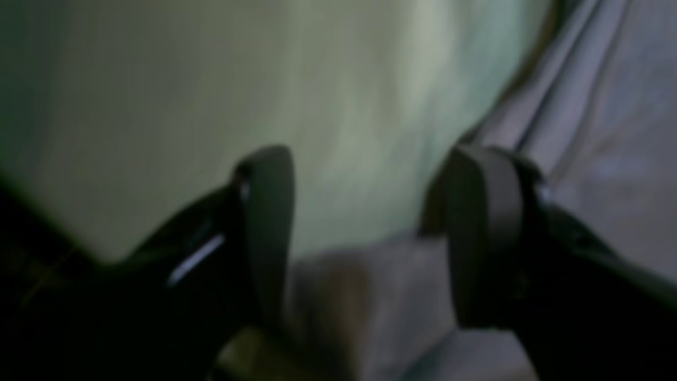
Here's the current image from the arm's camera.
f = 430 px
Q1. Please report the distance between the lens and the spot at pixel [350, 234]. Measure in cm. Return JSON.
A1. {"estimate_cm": 17}

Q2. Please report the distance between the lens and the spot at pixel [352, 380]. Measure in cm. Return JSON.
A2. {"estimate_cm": 16}

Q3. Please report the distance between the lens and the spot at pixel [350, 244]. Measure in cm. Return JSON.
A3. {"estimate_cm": 17}

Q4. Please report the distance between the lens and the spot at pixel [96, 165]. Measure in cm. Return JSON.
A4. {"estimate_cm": 16}

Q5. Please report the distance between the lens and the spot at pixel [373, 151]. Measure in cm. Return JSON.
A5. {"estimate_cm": 18}

